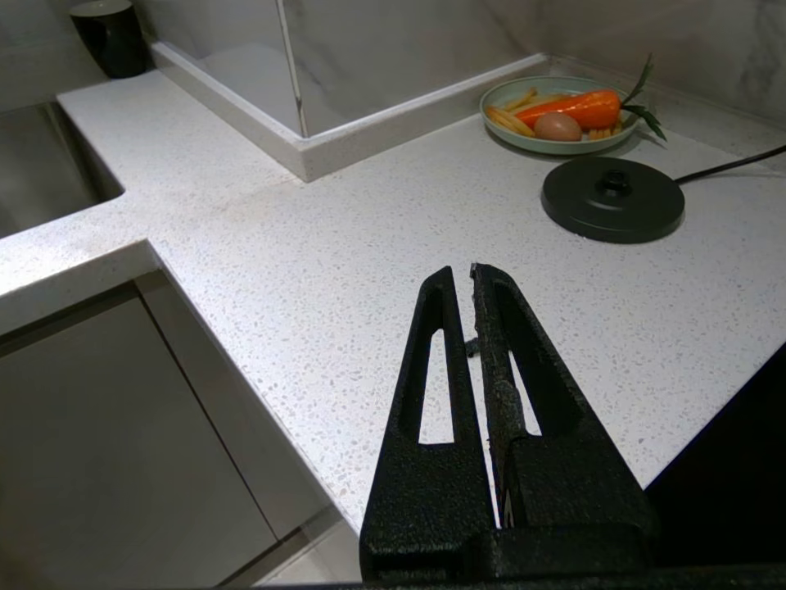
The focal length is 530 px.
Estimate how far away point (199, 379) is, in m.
0.697
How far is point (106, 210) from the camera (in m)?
0.572
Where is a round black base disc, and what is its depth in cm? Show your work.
Position in the image: (612, 199)
Opposite edges: (543, 190), (682, 210)
Size in pixels = √((682 − 543)² + (210 − 190)²) = 140 px
Real size ≈ 13.7 cm
Depth = focal length × real size / size in pixels = 530 × 13.7 / 140 = 51.9 cm
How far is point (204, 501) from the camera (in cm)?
83.5
